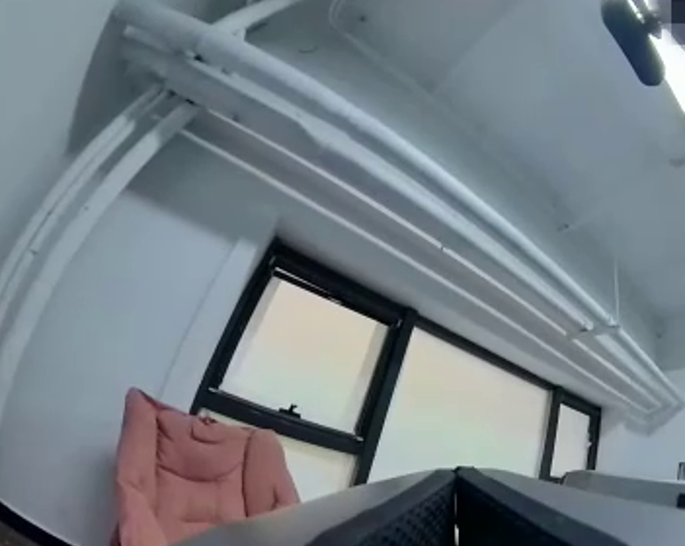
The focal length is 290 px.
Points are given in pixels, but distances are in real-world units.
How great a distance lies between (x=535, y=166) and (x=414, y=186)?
141.9 centimetres

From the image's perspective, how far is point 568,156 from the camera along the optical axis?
1765 mm

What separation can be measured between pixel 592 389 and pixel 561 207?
1.702 metres

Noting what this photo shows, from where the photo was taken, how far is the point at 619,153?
4.903 ft

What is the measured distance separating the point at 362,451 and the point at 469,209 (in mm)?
1332

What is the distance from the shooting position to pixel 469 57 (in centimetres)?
166.4

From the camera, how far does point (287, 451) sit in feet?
4.542

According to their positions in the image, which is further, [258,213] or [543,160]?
[543,160]

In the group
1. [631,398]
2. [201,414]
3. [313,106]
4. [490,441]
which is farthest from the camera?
[631,398]

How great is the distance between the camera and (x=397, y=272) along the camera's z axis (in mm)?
1582

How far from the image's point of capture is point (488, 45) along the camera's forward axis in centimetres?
153.9

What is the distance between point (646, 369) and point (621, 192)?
1.580m

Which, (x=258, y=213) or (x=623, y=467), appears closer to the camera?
(x=258, y=213)

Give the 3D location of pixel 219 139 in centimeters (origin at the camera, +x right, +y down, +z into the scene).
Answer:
(-63.7, -66.5, 150.3)

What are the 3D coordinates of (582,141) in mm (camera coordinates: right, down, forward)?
(1641, -1063, 1619)

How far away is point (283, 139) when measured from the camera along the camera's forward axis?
1.284 metres

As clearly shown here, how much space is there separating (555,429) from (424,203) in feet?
7.119

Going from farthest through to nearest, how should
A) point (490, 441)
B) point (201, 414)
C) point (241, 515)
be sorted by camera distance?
point (490, 441) > point (201, 414) > point (241, 515)

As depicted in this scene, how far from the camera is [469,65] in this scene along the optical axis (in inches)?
66.98

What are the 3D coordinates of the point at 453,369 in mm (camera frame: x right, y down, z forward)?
(724, 652, 1805)

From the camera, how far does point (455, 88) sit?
6.152 ft

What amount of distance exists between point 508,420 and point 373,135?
81.86 inches

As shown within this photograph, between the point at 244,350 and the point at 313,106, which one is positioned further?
the point at 244,350
